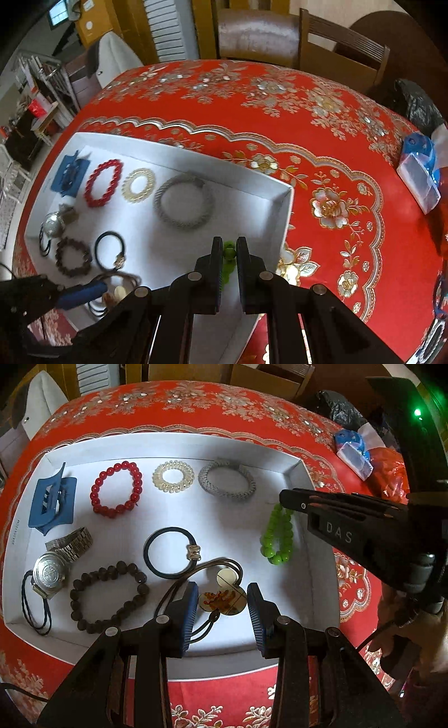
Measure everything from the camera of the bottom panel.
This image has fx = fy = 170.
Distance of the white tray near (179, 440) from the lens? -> 15.3 cm
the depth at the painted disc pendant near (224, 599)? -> 12.5 cm
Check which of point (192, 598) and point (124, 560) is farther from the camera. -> Point (124, 560)
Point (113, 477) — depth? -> 14.8 cm
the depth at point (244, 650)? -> 13.1 cm
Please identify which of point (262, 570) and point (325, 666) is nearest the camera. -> Point (325, 666)
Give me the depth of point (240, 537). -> 16.2 cm
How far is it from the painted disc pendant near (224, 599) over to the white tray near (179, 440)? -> 16.2 cm
